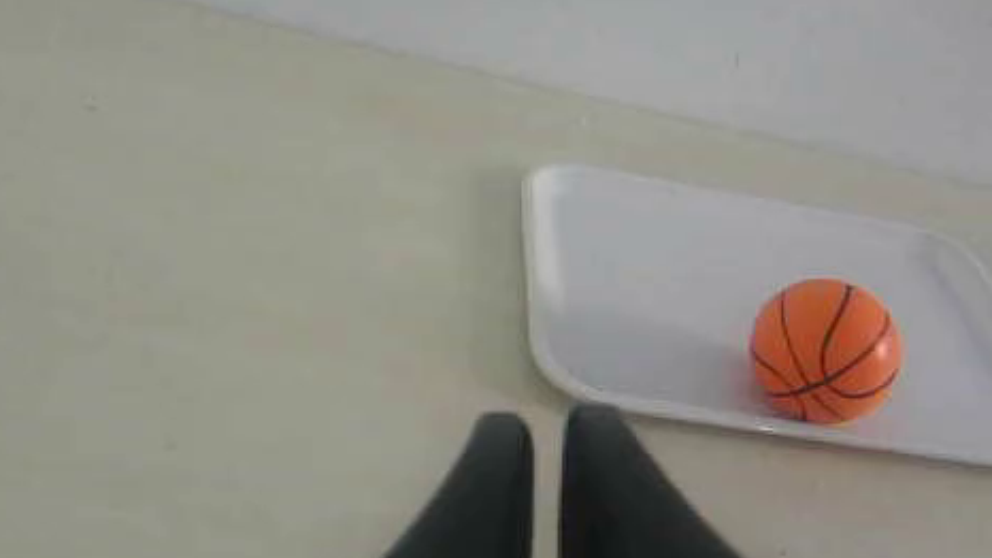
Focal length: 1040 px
To make more packing room between the gripper and the orange ball, which direction should the orange ball be pushed, as seen from the camera, left or right?
(A) right
(B) left
(A) right
If a right-to-left scan line sweeps across the photo, does it pass the gripper after or before the orange ball?
(A) before
(B) after
(B) after
On which side should I place a label so it stays clear of the white tray @ 648,269, left or right?
(A) left
(B) right
(A) left
